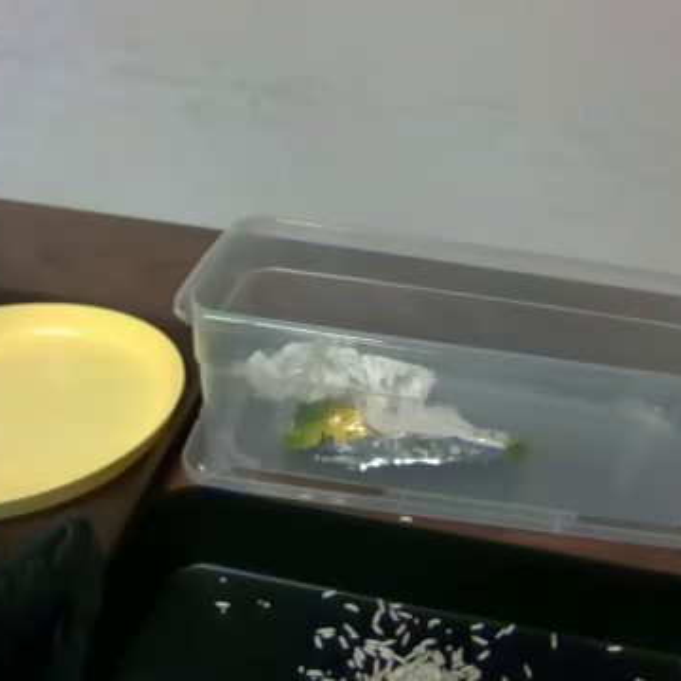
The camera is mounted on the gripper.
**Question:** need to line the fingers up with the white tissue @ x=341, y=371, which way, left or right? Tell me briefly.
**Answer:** Left, no doubt.

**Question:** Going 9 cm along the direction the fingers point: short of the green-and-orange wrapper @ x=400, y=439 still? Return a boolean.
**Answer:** True

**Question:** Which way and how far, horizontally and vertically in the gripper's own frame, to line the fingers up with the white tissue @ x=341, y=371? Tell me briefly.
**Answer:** You'd move 2.6 cm to the left and 7.0 cm down.

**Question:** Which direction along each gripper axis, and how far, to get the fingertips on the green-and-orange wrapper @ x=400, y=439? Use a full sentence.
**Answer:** You'd move 0.3 cm to the right, 11.6 cm down and 20.6 cm forward.

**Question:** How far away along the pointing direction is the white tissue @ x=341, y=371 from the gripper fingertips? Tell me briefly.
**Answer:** Something like 19.8 cm.

